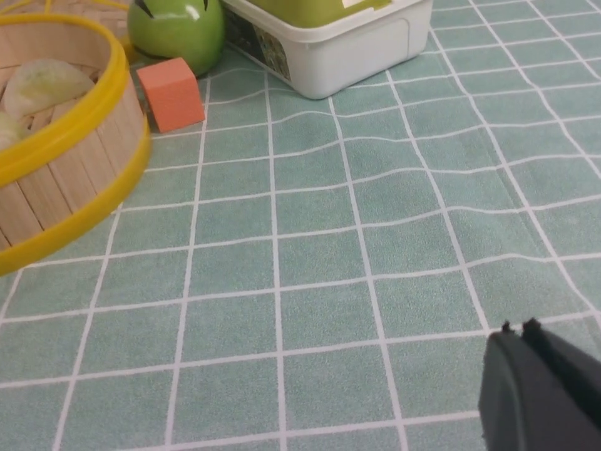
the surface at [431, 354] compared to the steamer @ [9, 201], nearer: The surface at [431, 354].
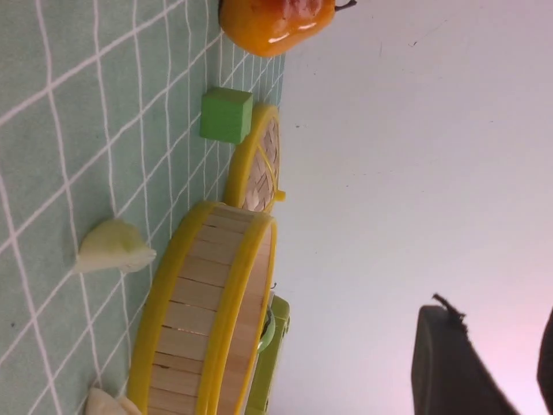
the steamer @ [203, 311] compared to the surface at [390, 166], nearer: The steamer @ [203, 311].
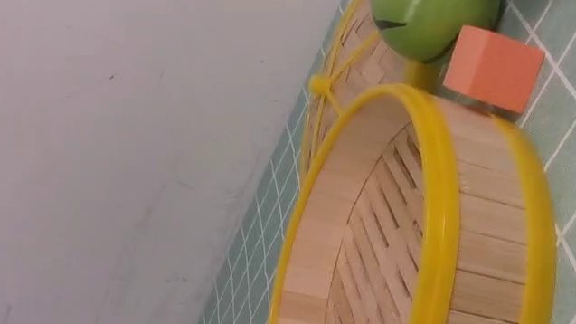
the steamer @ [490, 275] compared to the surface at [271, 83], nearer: The steamer @ [490, 275].
